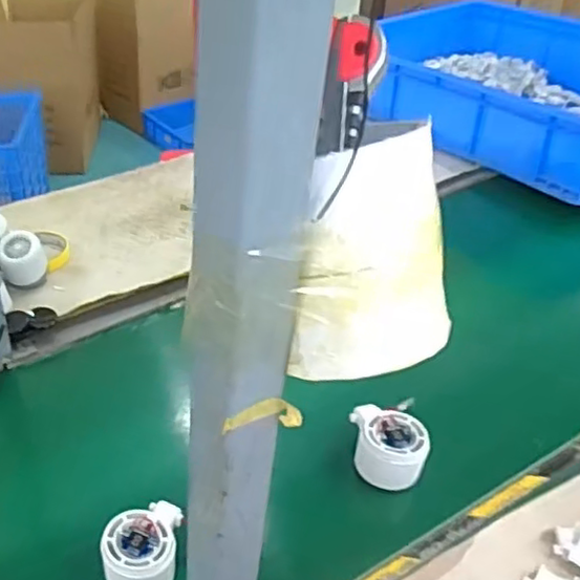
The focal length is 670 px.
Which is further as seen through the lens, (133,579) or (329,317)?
(133,579)

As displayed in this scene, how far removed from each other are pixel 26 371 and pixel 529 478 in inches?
20.68

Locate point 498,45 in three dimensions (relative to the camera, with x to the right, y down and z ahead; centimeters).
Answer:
(39.5, -49.1, 154.4)

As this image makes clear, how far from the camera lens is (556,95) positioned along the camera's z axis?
1458 millimetres

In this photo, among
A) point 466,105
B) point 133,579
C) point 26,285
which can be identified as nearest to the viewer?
point 133,579

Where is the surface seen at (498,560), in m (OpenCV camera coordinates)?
(0.160, 0.223, 0.592)

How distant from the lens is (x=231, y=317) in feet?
0.81

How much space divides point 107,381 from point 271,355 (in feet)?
1.81

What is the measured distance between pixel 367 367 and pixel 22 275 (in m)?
0.62

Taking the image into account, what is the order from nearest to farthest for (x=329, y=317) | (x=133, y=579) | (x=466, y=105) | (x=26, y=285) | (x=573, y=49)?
(x=329, y=317), (x=133, y=579), (x=26, y=285), (x=466, y=105), (x=573, y=49)

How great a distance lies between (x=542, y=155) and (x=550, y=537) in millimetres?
647

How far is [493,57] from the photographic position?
152.4 cm

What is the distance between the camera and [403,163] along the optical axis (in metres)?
0.27

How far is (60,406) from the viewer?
29.35 inches

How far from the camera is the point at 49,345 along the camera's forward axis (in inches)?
29.58

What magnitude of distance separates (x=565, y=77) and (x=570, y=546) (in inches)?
44.52

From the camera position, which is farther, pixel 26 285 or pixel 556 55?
pixel 556 55

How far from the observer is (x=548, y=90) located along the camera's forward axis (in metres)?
1.46

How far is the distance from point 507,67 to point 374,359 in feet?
4.48

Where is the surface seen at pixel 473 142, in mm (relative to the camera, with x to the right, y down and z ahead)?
(271, -231, 1190)

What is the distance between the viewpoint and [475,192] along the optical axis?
1.23 metres

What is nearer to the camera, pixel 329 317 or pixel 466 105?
pixel 329 317

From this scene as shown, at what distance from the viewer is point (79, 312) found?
77.8 cm
